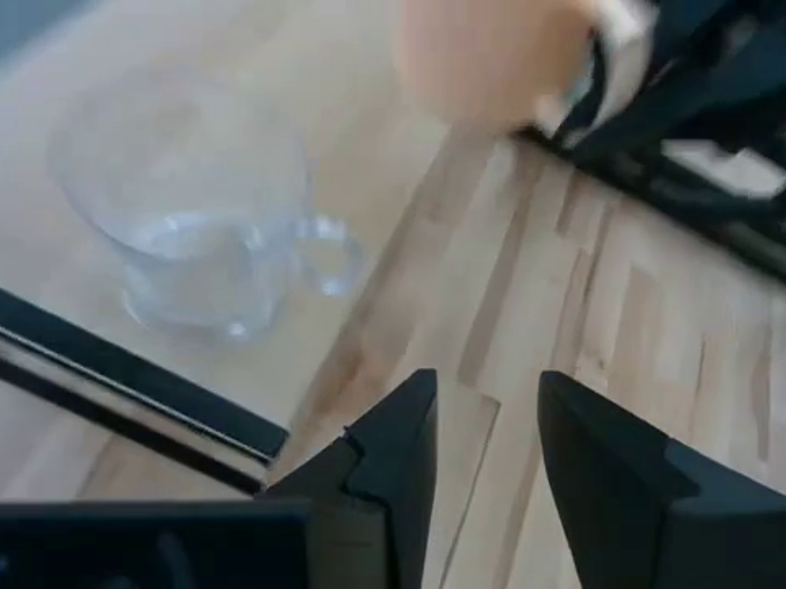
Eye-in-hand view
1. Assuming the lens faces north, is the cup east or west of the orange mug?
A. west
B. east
A.
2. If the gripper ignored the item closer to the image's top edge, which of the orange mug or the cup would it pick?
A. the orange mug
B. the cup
B.
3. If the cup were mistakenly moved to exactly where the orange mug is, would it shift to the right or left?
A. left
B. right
B.
